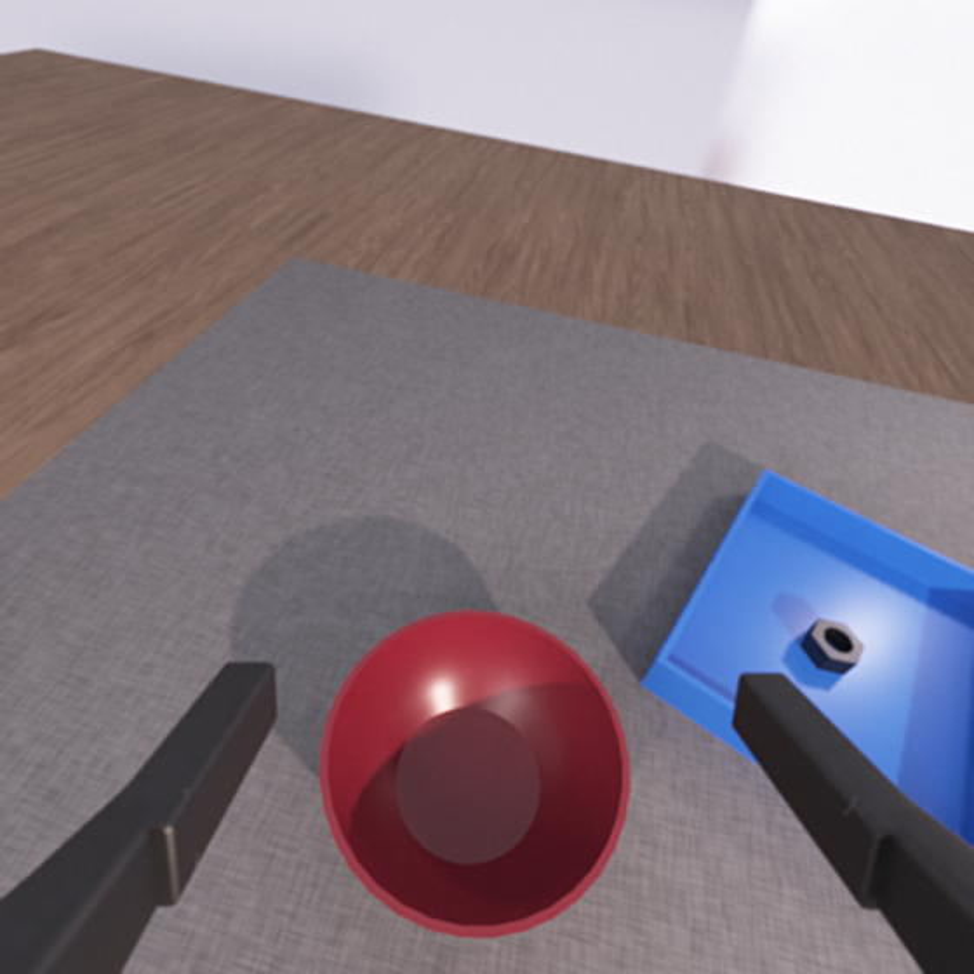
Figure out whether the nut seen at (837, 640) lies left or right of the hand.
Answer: Right
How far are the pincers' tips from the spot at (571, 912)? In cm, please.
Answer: Approximately 17.3 cm
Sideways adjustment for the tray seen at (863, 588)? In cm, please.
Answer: 24.3 cm to the right
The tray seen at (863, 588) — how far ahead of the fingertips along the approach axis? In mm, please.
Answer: Approximately 228 mm
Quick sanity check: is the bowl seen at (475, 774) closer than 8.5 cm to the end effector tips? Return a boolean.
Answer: False
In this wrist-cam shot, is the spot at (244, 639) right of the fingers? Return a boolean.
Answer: False
